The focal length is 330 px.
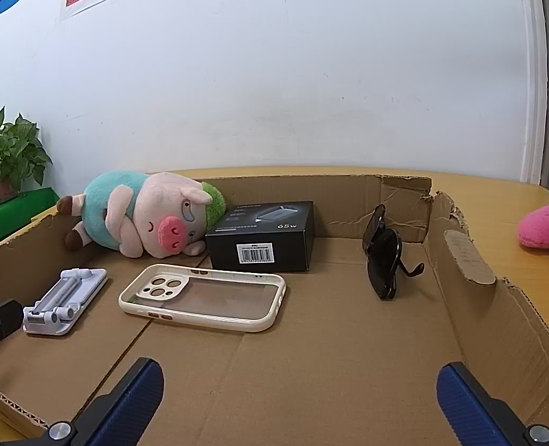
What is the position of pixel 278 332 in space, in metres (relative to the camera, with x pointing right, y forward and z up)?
(0.003, 0.243, -0.084)

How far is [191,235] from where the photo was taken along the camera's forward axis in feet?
1.192

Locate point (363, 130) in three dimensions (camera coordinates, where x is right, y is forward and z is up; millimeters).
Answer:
(241, 851, 259)

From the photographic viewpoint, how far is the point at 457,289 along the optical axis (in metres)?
0.236

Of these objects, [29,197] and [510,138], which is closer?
[510,138]

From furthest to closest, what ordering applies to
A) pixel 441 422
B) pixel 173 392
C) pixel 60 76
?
pixel 60 76, pixel 173 392, pixel 441 422

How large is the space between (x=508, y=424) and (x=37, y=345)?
0.334m

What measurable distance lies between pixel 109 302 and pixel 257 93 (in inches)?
28.95

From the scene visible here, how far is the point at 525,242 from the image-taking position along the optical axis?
0.355 m

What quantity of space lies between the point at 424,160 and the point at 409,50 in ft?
1.048

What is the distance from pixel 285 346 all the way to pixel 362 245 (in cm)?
19.2

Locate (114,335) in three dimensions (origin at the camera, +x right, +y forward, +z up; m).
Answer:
(-0.139, 0.243, -0.092)

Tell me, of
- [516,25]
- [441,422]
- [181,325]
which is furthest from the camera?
[516,25]

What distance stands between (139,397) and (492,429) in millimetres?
101

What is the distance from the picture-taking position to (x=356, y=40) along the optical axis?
0.765 meters

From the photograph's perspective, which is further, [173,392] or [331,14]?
[331,14]

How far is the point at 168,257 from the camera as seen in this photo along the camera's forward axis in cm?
37.5

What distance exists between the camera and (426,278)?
29.9 centimetres

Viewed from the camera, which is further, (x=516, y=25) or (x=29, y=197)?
(x=29, y=197)

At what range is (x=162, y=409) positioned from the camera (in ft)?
0.571

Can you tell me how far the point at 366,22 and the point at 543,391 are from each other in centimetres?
90.7

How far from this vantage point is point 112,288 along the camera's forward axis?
317mm

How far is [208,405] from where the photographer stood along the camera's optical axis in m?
0.178
